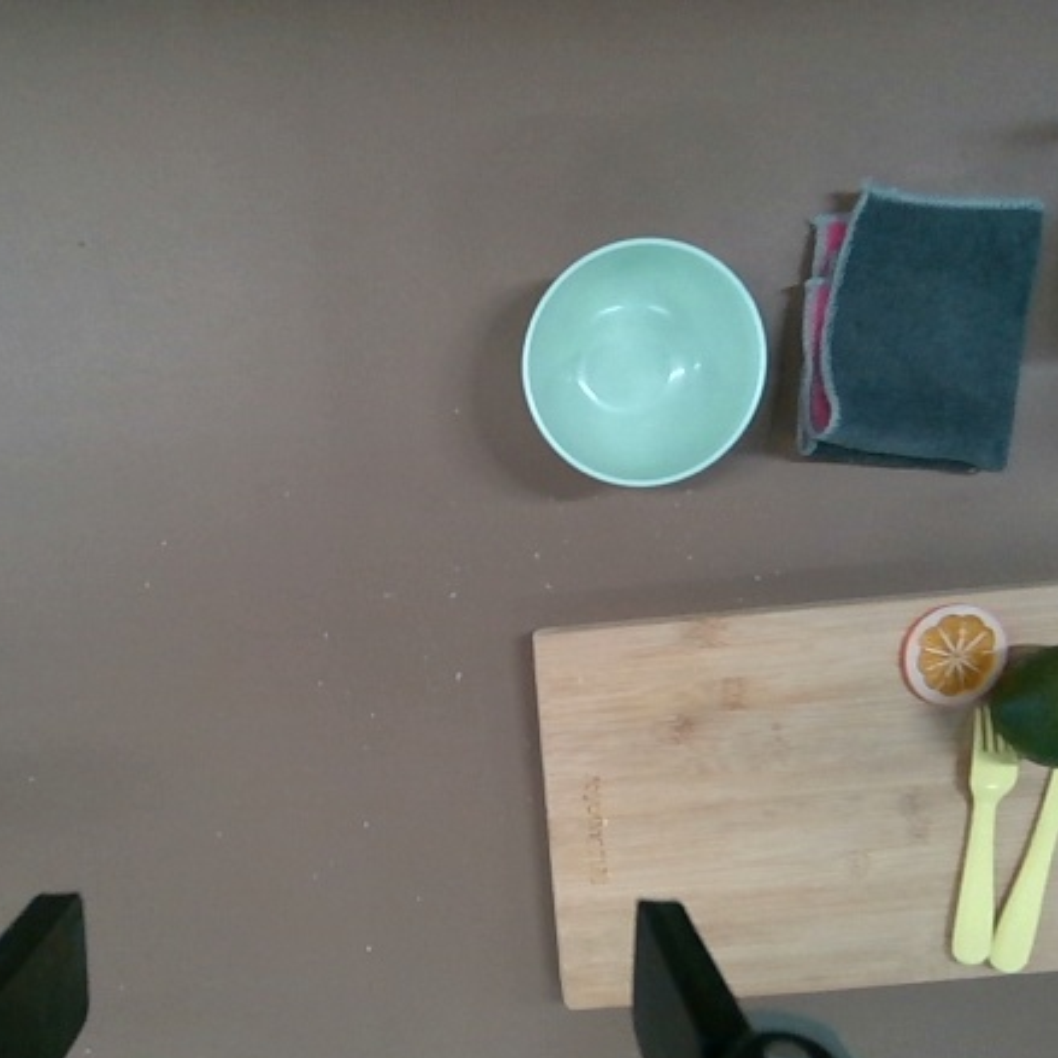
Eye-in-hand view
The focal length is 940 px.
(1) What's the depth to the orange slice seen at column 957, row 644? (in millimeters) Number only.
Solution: 511
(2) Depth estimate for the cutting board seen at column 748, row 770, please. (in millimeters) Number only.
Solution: 534
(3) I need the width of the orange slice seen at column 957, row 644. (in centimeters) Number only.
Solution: 5.6
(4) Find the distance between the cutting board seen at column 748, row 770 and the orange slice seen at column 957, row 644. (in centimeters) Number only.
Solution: 13.3
